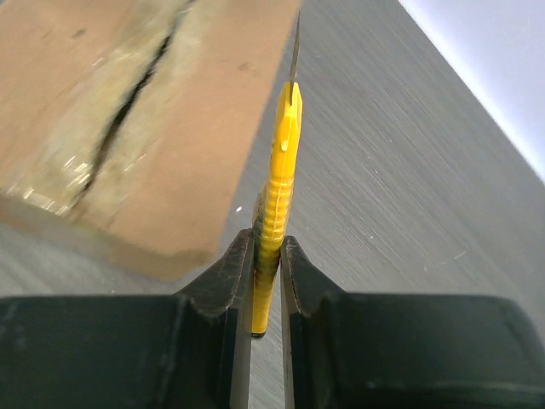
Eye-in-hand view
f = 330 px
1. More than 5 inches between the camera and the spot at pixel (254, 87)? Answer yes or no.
Yes
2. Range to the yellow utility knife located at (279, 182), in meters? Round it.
0.12
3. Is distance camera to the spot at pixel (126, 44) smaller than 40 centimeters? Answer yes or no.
Yes
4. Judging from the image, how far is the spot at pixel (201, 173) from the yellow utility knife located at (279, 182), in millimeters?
111
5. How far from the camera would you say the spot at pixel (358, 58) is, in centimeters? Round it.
49
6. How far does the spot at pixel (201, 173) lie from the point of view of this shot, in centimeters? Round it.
21
